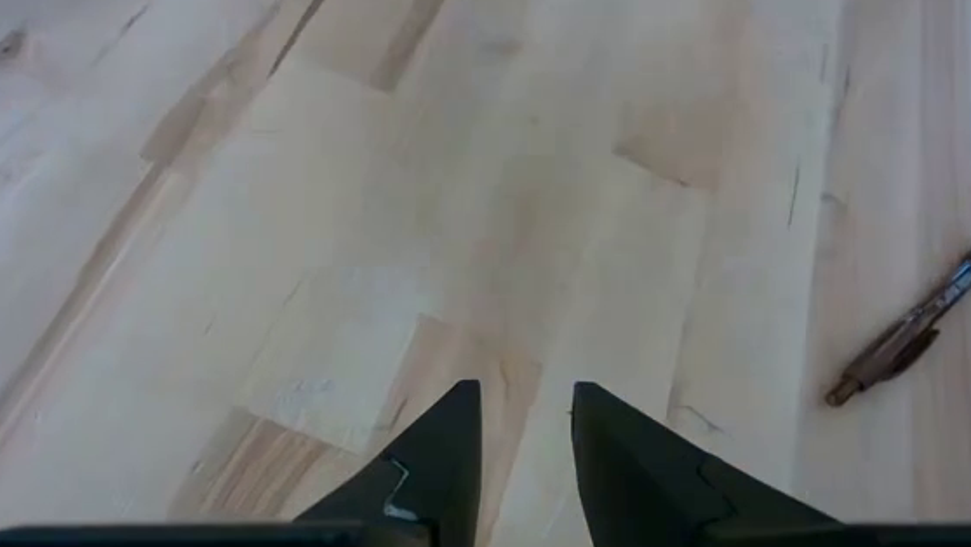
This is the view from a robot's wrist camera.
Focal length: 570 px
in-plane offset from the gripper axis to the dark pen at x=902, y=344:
15.3 centimeters right, 3.1 centimeters down
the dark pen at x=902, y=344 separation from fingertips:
18.5 centimeters
